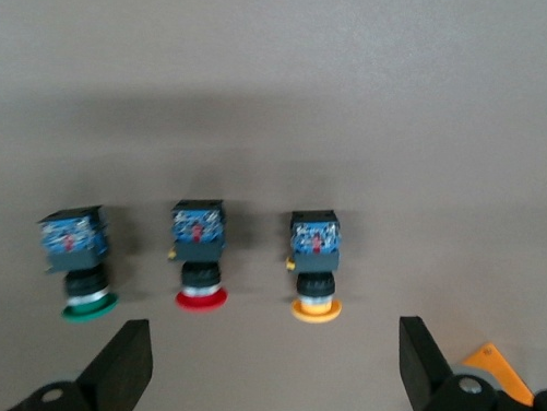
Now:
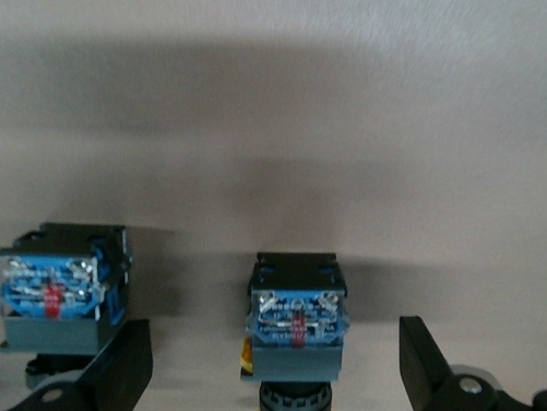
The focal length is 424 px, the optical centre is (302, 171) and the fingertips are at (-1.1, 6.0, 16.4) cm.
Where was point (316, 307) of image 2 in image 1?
[325, 231]
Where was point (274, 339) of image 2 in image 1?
[304, 248]
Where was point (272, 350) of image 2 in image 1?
[304, 254]
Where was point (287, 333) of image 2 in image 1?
[311, 245]
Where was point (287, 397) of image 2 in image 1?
[312, 280]
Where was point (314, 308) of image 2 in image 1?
[324, 232]
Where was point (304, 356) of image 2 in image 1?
[319, 257]
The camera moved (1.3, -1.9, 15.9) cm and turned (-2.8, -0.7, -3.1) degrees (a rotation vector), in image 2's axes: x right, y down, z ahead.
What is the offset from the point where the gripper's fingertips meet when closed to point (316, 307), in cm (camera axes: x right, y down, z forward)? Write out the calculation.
Match in image 1: (325, 231)
Lens distortion: small
Without the rotation = (325, 231) rotated by (2.8, 0.7, 3.1) degrees = (327, 211)
Disparity in y = 211 - 307 = -96 px
Pixels from centre = 211 - 171 = 40 px
Depth = (focal length * move down - pixels from centre * move ahead) / disparity = (424 * (-1.9) - 40 * 15.9) / (-96) = (-805.6 - 636) / (-96) = -1441.6 / (-96) = 15.0 cm
Right of the camera = (x - centre x) * depth / focal length = (316 - 302) * 15.0 / 424 = 0.5 cm
Down from the camera = (y - centre y) * depth / focal length = (307 - 171) * 15.0 / 424 = 4.8 cm
From the fingertips = (right, down, depth) - fingertips = (0.5, 4.8, 15.0) - (-1.1, 6.0, 16.4) = (1.6, -1.2, -1.4) cm
Is that point where the fingertips would close? maybe
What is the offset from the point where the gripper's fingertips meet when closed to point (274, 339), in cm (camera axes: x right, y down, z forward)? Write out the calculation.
Match in image 1: (304, 248)
Lens distortion: small
Without the rotation = (304, 248) rotated by (2.8, 0.7, 3.1) degrees = (306, 227)
Disparity in y = 227 - 339 = -112 px
Pixels from centre = 227 - 171 = 56 px
Depth = (focal length * move down - pixels from centre * move ahead) / disparity = (424 * (-1.9) - 56 * 15.9) / (-112) = (-805.6 - 890.4) / (-112) = -1696 / (-112) = 15.1 cm
Right of the camera = (x - centre x) * depth / focal length = (274 - 302) * 15.1 / 424 = -1.0 cm
Down from the camera = (y - centre y) * depth / focal length = (339 - 171) * 15.1 / 424 = 6.0 cm
From the fingertips = (right, down, depth) - fingertips = (-1.0, 6.0, 15.1) - (-1.1, 6.0, 16.4) = (0.1, 0.0, -1.3) cm
Is that point where the fingertips would close? yes
